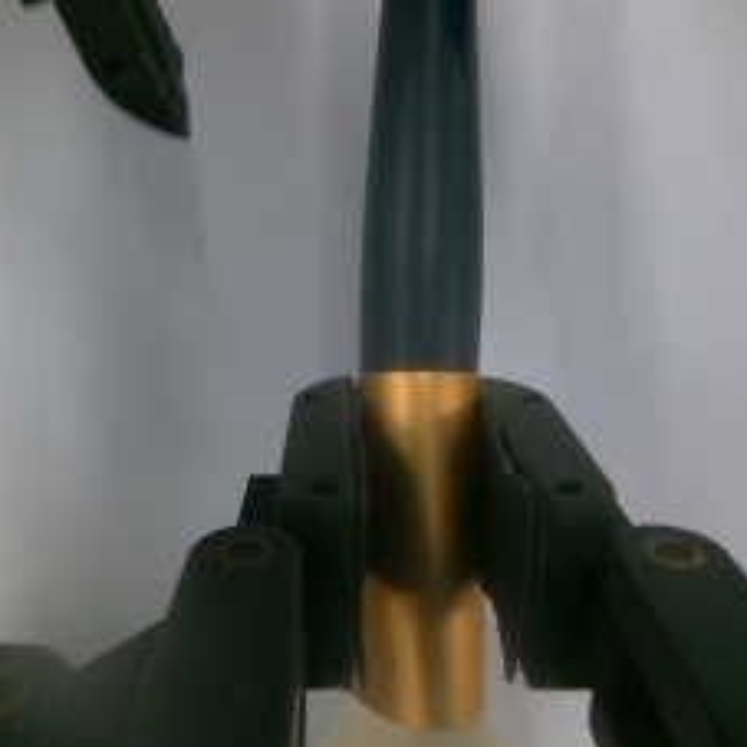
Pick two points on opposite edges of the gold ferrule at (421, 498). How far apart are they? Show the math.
Physical size ≈ 4.0 cm
Opposite edges: (421, 373), (421, 725)
Apparent size = 725 − 373 = 352 px
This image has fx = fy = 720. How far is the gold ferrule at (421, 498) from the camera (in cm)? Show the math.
Distance = focal length × physical size / apparent size = 720 × 4.0 / 352 = 8.2 cm
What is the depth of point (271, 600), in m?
0.06
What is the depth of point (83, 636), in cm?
15.7
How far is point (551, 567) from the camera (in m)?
0.07
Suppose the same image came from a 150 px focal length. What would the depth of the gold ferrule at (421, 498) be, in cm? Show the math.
Distance = focal length × physical size / apparent size = 150 × 4.0 / 352 = 1.7 cm
